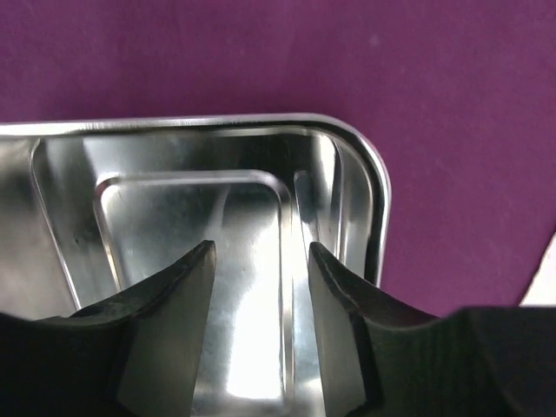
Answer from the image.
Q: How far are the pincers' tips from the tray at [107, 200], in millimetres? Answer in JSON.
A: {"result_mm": 78}
